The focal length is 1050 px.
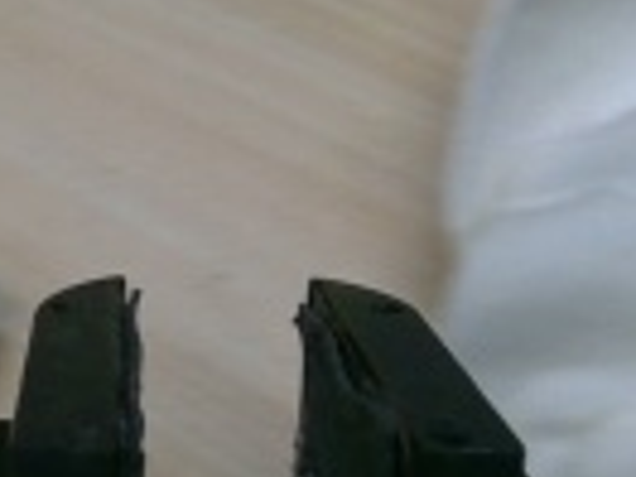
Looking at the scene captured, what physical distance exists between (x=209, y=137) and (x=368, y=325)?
0.312 feet

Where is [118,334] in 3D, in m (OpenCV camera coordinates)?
(-0.017, 0.008, 0.085)

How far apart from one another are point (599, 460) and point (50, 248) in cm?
8.6

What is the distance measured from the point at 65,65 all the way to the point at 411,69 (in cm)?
6.1

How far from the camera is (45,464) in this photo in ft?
0.228

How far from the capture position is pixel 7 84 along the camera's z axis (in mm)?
182

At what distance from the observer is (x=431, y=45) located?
19.0cm

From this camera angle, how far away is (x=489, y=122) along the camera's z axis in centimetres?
16.7

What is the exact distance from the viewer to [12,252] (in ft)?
0.539

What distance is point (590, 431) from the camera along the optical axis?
144 mm

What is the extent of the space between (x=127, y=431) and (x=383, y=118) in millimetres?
113

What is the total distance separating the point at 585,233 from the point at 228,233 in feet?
0.176

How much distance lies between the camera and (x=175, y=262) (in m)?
0.165

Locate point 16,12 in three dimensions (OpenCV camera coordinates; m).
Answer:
(-0.056, -0.042, 0.191)

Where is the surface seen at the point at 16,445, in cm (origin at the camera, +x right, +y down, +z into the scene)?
(-2.1, 1.4, 6.9)

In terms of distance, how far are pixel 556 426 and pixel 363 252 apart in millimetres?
41

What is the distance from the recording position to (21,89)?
0.181m

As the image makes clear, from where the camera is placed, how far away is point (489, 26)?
0.576ft
